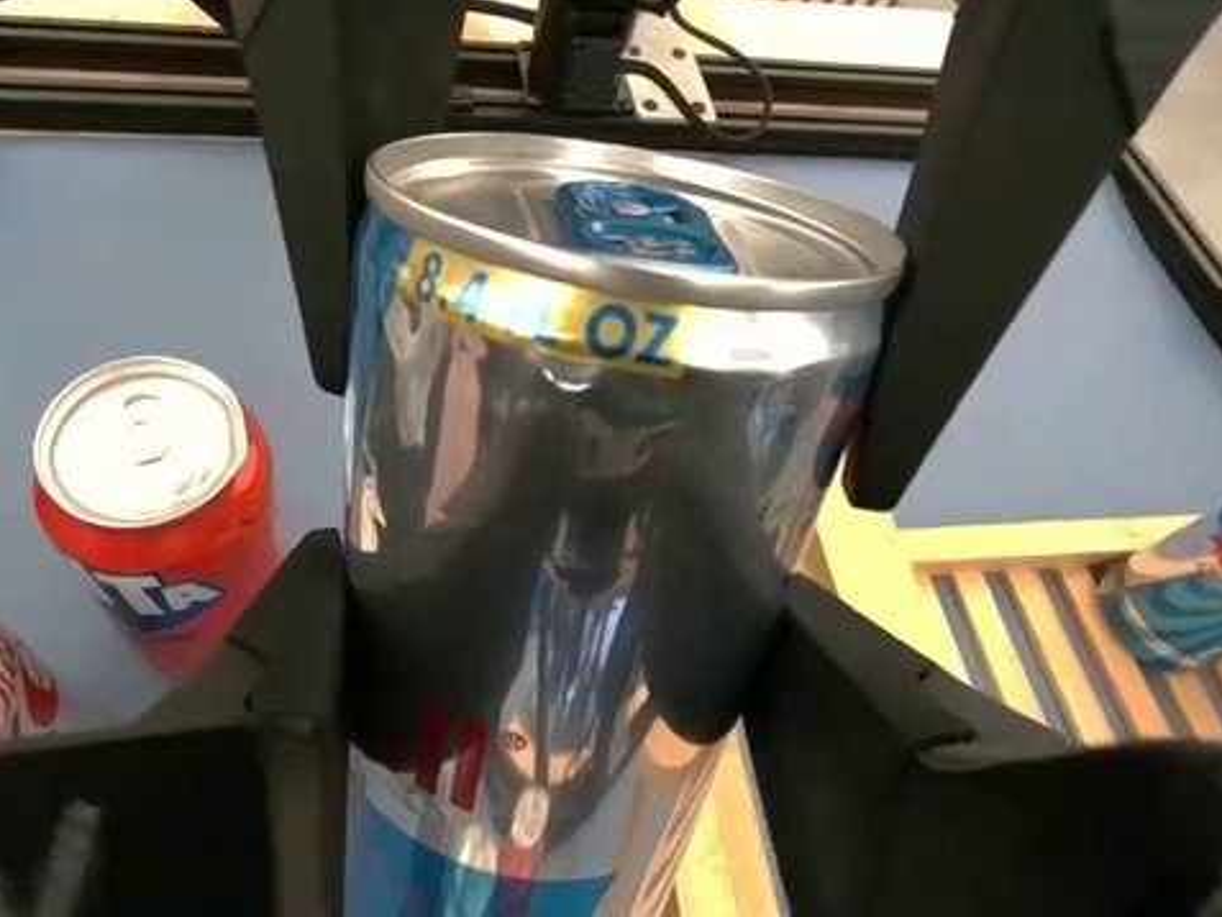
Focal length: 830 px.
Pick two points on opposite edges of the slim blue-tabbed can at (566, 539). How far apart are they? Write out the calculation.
True size ≈ 4.6 cm
Edge pixels: (347, 514), (787, 565)
Apparent size = √((787 - 347)² + (565 - 514)²) = 443 px
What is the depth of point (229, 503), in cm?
22.2
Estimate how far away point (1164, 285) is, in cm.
49.5
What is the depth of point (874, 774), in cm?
6.8
